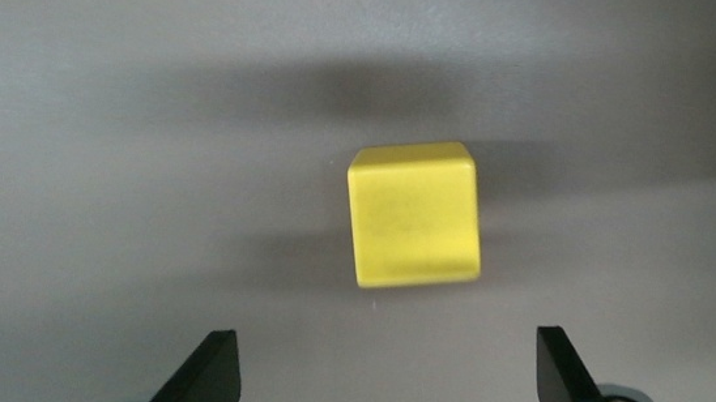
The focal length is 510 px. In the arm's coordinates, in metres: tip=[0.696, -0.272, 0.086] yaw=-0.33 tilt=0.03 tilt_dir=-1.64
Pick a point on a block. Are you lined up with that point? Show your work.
Block: pixel (413, 216)
Spot straight below the gripper: (393, 285)
Gap right in the picture ≈ 0.009 m
Gap up in the picture ≈ 0.029 m
Picture right, in the arm's axes = (cos(yaw), sin(yaw)) = (cos(-0.33), sin(-0.33)) = (0.946, -0.324)
Picture up, in the arm's axes = (-sin(yaw), cos(yaw)) = (0.324, 0.946)
Move = gap right · picture right + gap up · picture up = 0.009 · (0.946, -0.324) + 0.029 · (0.324, 0.946) = (0.018, 0.025) m
Goal = tip + move = (0.696, -0.272) + (0.018, 0.025) = (0.714, -0.247) m
Distance to move = √(0.018² + 0.025²) = 0.031 m
Lined up (within 0.02 m)? 0.031 ≥ 0.02, so no
